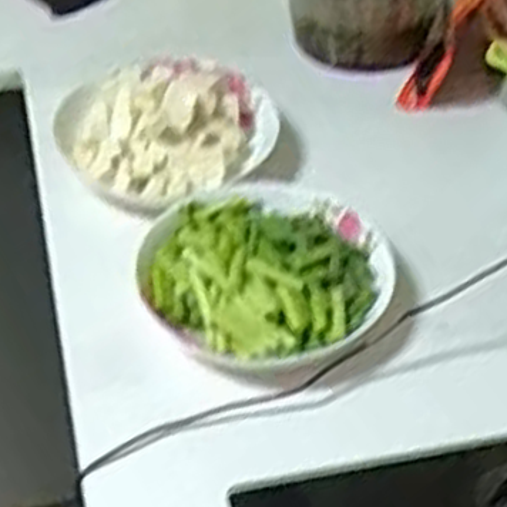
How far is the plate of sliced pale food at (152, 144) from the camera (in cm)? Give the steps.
Opposite edges: (71, 168), (262, 89)
Real size ~ 16.4 cm
Apparent size = sqrt((262 - 71)**2 + (168 - 89)**2) = 207 px
Focal length ~ 1050 px
Distance from the camera = focal length * real size / apparent size = 1050 * 16.4 / 207 = 83.2 cm
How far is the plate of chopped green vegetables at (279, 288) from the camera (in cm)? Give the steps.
Opposite edges: (135, 278), (397, 278)
Real size ~ 18.7 cm
Apparent size = 397 - 135 = 262 px
Distance from the camera = focal length * real size / apparent size = 1050 * 18.7 / 262 = 74.9 cm
